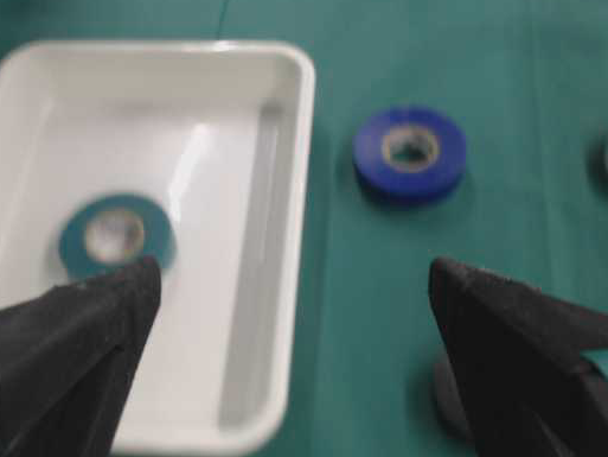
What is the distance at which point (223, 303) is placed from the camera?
461 millimetres

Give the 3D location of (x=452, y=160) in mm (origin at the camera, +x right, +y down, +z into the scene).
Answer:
(96, -44, 492)

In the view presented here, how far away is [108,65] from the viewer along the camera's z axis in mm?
543

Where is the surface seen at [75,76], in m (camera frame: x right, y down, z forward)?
(-0.167, -0.111, 0.550)

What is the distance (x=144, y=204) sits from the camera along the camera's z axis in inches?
18.78

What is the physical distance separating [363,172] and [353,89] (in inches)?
3.58

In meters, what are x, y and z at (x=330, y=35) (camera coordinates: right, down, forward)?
(0.020, -0.149, 0.586)

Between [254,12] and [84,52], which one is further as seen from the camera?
[254,12]

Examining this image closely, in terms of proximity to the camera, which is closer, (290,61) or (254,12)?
(290,61)

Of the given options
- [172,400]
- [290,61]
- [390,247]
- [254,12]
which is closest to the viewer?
[172,400]

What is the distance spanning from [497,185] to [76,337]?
422 mm

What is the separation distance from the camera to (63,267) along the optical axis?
48.0 centimetres

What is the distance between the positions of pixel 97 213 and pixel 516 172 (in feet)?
0.90

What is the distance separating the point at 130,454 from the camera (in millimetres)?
411

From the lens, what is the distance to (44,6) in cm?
62.1

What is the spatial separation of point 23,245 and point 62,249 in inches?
1.80

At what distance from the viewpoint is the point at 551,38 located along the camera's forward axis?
57.4 cm

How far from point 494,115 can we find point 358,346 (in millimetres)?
202

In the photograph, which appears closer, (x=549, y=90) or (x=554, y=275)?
(x=554, y=275)

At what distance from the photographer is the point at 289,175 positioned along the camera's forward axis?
0.47 m

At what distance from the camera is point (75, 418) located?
13.1cm

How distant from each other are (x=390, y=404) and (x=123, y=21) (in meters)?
0.38

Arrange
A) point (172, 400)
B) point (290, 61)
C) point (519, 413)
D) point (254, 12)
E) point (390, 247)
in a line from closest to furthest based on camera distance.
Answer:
point (519, 413)
point (172, 400)
point (390, 247)
point (290, 61)
point (254, 12)
